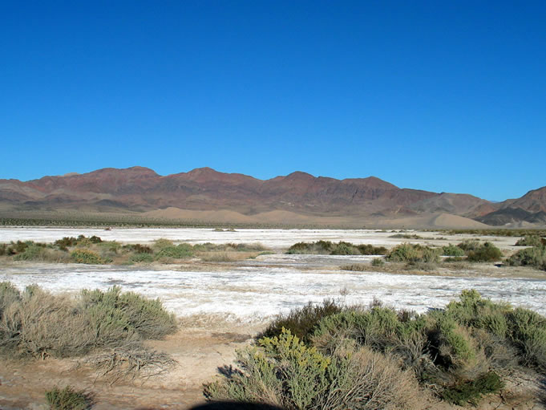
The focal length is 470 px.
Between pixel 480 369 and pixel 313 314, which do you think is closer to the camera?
pixel 480 369

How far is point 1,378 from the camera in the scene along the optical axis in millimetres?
6053

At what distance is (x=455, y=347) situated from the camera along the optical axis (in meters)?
5.69

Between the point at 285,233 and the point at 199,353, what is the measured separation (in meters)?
65.3

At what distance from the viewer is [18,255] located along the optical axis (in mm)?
21150

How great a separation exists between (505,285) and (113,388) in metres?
12.0

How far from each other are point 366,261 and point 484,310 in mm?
15795

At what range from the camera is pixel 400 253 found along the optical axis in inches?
950

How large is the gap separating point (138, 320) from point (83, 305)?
1013 millimetres

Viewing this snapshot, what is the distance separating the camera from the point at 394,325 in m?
6.73

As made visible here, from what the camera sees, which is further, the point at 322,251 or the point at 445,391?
the point at 322,251

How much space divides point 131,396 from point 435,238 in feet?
180

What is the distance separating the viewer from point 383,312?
7.03 m

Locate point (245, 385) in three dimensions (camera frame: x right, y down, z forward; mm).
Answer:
(-290, 1919, 4972)

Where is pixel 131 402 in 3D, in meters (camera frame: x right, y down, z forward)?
(-1.64, 2.30, 5.45)

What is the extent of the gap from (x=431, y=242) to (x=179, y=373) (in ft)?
148

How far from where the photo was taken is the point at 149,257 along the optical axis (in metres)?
22.0

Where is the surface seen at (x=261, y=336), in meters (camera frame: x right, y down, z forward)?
(-0.19, 2.24, 7.97)

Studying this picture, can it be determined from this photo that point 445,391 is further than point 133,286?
No

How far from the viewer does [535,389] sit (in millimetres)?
5778

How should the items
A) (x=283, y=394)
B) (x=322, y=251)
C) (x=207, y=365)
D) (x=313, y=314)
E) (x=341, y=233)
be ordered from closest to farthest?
(x=283, y=394)
(x=207, y=365)
(x=313, y=314)
(x=322, y=251)
(x=341, y=233)

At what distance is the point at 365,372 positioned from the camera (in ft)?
16.5

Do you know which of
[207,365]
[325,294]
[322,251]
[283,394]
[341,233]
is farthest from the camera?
[341,233]
